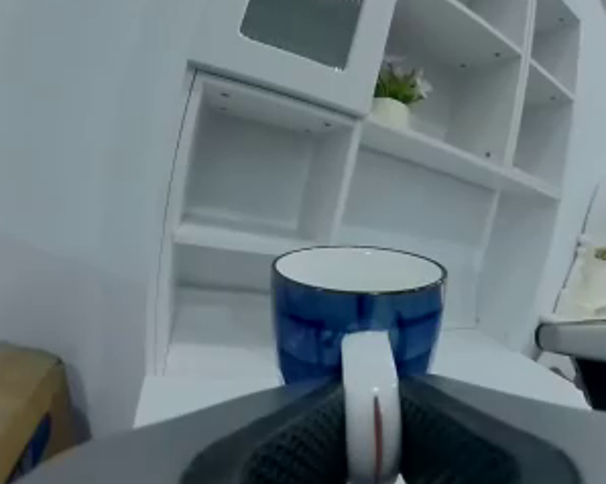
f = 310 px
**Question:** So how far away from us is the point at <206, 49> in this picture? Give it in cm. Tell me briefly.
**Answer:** Estimated at 40.1 centimetres.

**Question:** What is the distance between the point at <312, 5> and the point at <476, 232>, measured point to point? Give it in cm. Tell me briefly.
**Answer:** Somewhere around 88.1 centimetres.

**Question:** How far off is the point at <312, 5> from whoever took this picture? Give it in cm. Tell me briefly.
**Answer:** 42.2 centimetres or so.

